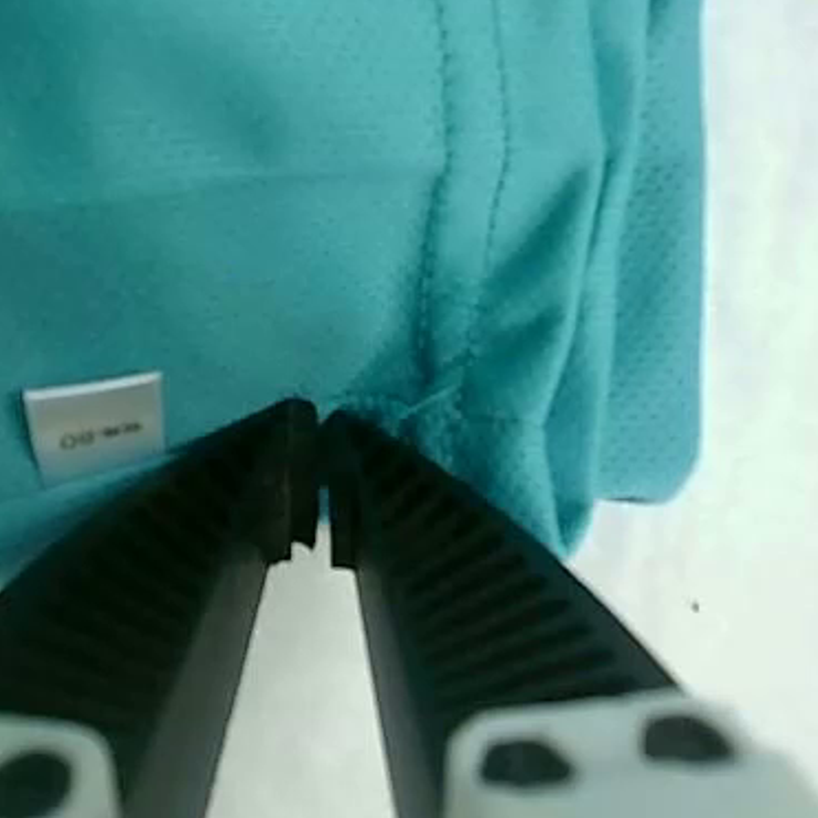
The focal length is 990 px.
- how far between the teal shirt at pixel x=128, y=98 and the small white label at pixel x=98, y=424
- about 4.1 cm
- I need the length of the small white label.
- about 1.6 cm
